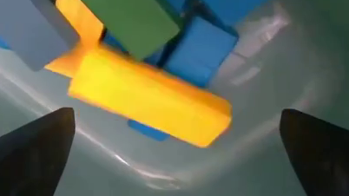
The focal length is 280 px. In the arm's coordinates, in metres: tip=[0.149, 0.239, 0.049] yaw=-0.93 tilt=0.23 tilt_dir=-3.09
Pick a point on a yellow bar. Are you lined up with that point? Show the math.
Yellow bar: pixel (149, 95)
Where the gripper would land: (180, 85)
Offset right in the picture ≈ -0.014 m
Offset up in the picture ≈ -0.003 m
Picture right, in the arm's axes = (cos(yaw), sin(yaw)) = (cos(-0.93), sin(-0.93)) = (0.598, -0.802)
Picture up, in the arm's axes = (-sin(yaw), cos(yaw)) = (0.802, 0.598)
Move = offset right × picture right + offset up × picture up = -0.014 × (0.598, -0.802) + (-0.003) × (0.802, 0.598) = (-0.011, 0.009) m
Goal = tip + move = (0.149, 0.239) + (-0.011, 0.009) = (0.138, 0.248) m
Length of the move = √((-0.011)² + 0.009²) = 0.014 m
Lined up (within 0.02 m)? 0.014 < 0.02, so yes
